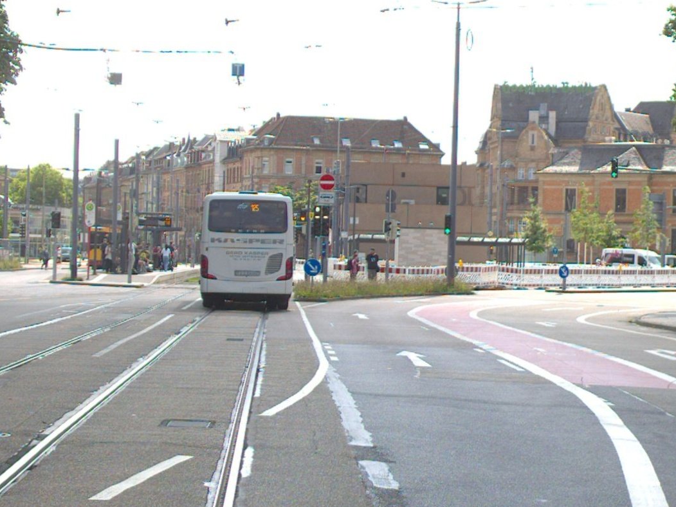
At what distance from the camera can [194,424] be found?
1910cm

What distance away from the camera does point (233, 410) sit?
820 inches

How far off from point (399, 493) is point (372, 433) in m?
4.44

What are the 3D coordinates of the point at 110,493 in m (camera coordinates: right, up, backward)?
(-1.41, -1.47, -13.66)

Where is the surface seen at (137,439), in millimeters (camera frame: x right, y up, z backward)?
(-1574, -1451, -17415)

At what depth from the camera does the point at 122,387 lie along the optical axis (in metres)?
23.8

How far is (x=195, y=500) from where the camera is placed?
1345 cm

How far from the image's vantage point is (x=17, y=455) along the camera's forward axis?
15.9 m

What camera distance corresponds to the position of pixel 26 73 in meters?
62.0

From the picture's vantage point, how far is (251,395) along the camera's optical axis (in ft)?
75.6

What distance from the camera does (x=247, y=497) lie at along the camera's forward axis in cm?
1394

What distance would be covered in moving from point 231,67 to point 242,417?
31.6 m

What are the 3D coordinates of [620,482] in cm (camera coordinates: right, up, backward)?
(208, -167, -1617)

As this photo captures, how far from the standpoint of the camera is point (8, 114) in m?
61.3
